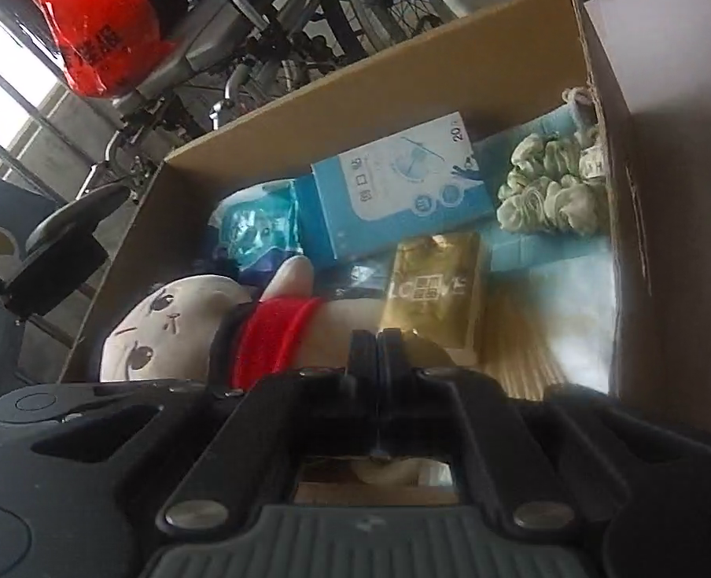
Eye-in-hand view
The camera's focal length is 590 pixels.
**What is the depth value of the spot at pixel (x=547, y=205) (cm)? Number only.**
33.7

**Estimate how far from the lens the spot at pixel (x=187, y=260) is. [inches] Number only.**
19.7

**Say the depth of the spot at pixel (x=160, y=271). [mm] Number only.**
481

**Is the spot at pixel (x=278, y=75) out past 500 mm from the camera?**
yep

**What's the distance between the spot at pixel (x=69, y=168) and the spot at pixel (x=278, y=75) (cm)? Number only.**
89.2

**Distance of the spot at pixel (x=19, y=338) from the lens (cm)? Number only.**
130.9

